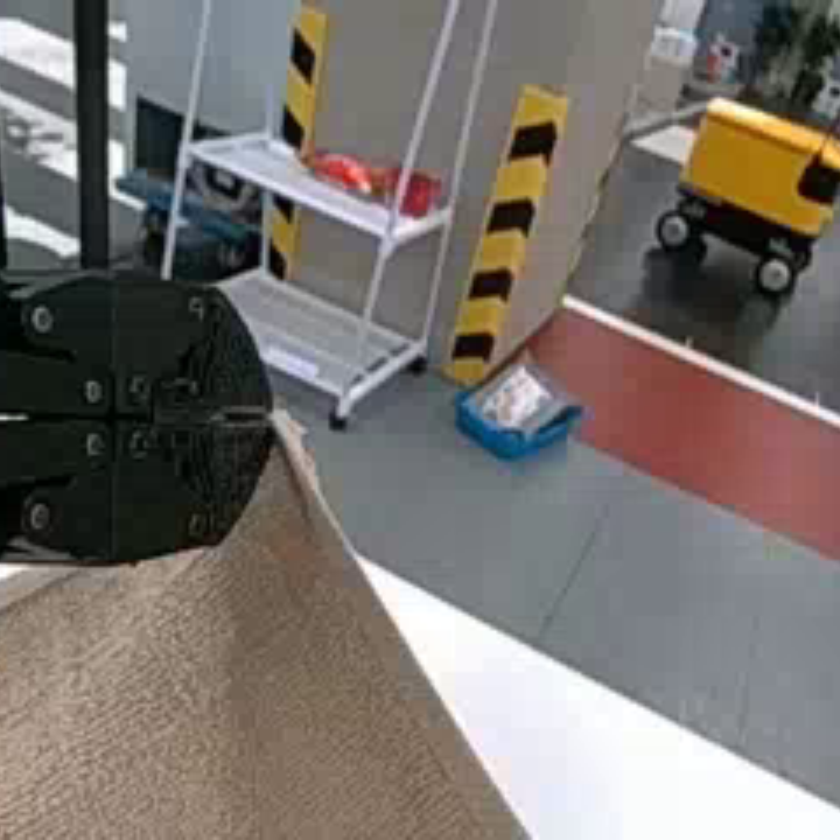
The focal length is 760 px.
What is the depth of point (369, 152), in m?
1.94
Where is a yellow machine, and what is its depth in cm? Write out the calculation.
Pixel: (768, 169)
Edges: (687, 167), (825, 227)
Size in the image = √((825 − 687)² + (227 − 167)²) = 150 px
Real size ≈ 70.3 cm
Depth = focal length × real size / size in the image = 760 × 70.3 / 150 = 356.2 cm
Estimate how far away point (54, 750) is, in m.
0.24
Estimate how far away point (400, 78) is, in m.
1.83
